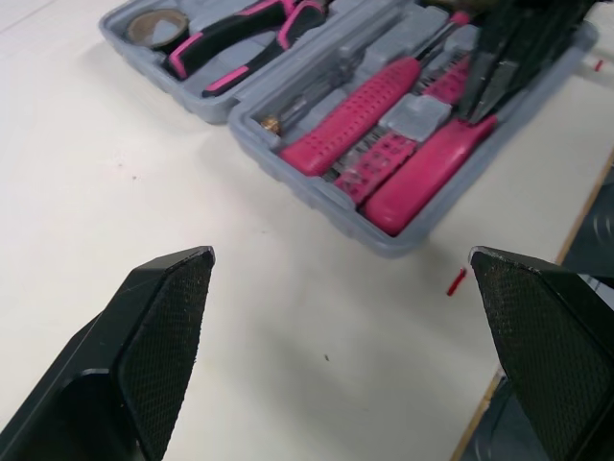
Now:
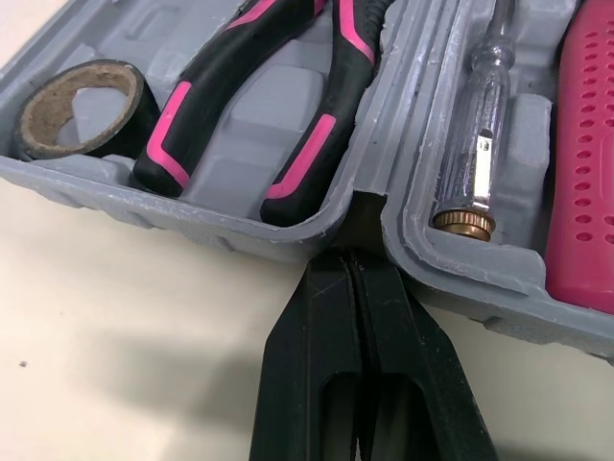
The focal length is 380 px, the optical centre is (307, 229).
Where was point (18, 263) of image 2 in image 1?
[157, 145]
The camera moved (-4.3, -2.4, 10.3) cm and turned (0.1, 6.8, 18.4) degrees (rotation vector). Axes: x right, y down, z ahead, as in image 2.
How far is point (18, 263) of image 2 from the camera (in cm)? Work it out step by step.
Match in image 1: (157, 145)
Lens distortion: small
With the camera's turn undone = (157, 145) rotated by (-0.1, -6.8, -18.4) degrees = (82, 203)
Disparity in x = 82 - 18 = 64 px
Pixels from centre = 82 - 307 = -225 px
Depth = (focal length * move right - pixels from centre * move ahead) / disparity = (380 * (-4.3) - (-225) * 10.3) / 64 = (-1634 - (-2317.5)) / 64 = 683.5 / 64 = 10.7 cm
